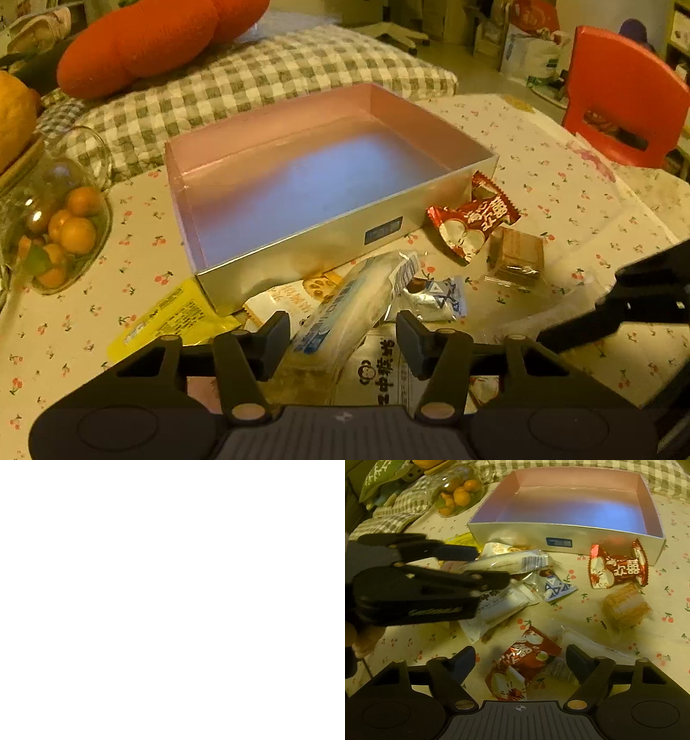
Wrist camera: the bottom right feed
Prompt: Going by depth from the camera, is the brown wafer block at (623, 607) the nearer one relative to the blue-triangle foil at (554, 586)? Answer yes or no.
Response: yes

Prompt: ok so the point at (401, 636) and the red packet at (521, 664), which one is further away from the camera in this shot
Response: That's the point at (401, 636).

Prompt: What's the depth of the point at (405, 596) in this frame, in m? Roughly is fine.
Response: 0.10 meters from the camera.

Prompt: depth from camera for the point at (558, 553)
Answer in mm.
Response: I'd say 240 millimeters.

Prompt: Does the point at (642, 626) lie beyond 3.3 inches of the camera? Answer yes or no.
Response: yes

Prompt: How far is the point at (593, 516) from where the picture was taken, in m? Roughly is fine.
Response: 0.26 meters, roughly.

